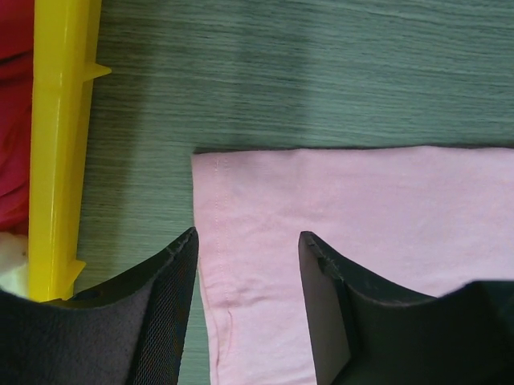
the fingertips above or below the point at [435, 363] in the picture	Above.
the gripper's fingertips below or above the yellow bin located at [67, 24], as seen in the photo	Below.
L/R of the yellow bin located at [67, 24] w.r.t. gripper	Left.
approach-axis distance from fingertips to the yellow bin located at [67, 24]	23 millimeters.
